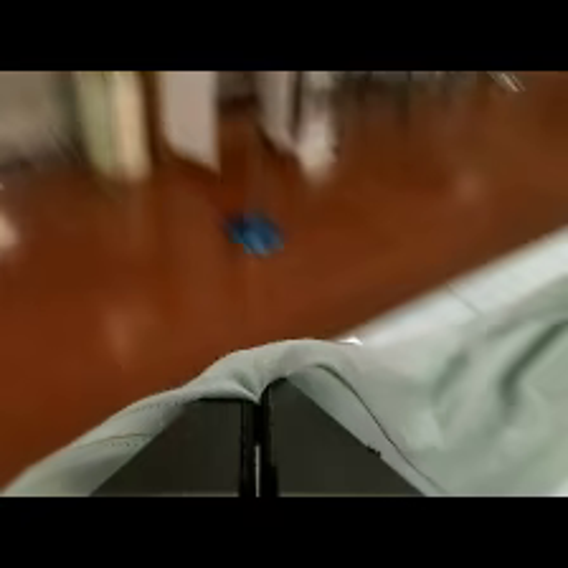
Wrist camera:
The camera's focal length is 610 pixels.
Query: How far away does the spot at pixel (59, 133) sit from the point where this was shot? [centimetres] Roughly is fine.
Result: 82
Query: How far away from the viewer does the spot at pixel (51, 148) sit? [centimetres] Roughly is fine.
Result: 82
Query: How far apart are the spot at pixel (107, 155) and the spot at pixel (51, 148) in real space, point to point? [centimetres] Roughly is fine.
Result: 8
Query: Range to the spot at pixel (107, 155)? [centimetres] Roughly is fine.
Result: 81
